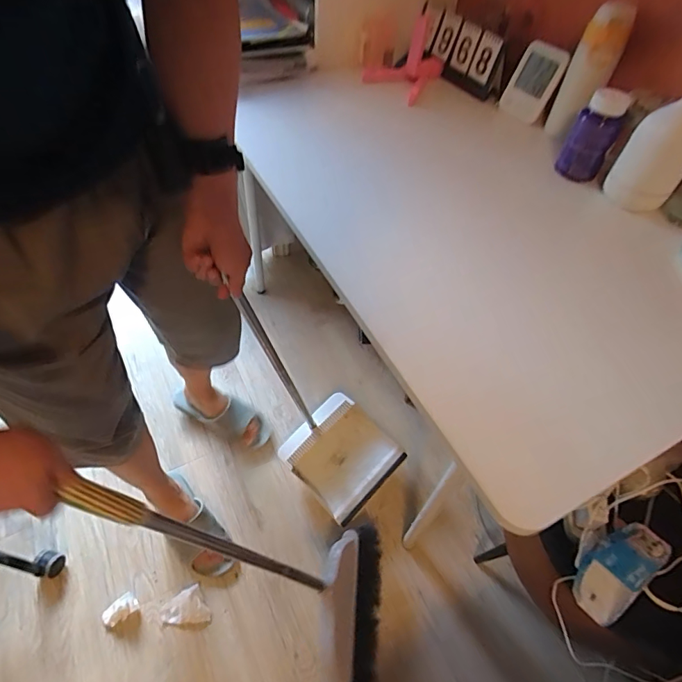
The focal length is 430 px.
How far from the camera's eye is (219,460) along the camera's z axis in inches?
46.19

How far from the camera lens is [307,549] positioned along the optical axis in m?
1.044

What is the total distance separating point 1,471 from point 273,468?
2.656 ft

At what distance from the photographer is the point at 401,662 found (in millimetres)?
908

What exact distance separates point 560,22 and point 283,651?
1.339m

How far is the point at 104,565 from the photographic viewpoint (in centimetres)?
99.9

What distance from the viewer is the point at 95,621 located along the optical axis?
930mm

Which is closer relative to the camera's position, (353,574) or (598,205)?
(598,205)

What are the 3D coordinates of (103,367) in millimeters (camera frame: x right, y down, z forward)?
(-343, 38, 628)

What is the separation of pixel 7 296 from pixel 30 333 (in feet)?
0.168

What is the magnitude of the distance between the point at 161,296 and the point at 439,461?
0.824 metres

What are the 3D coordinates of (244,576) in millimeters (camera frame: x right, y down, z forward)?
(-223, 541, 998)

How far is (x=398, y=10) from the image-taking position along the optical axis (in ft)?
3.071

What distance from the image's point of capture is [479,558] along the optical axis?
104.6cm

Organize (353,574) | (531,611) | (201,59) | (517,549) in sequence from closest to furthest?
1. (201,59)
2. (517,549)
3. (353,574)
4. (531,611)

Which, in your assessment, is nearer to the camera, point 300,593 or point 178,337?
point 178,337

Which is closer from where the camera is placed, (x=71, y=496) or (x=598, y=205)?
(x=71, y=496)

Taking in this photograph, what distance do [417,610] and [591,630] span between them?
0.432 meters

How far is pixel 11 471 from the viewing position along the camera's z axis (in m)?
0.422

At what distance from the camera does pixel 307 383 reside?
4.382 ft

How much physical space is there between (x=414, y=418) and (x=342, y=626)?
585 millimetres

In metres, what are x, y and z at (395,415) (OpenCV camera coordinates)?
(0.161, 0.221, 1.282)

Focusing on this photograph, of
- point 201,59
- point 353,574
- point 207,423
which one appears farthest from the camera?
point 207,423
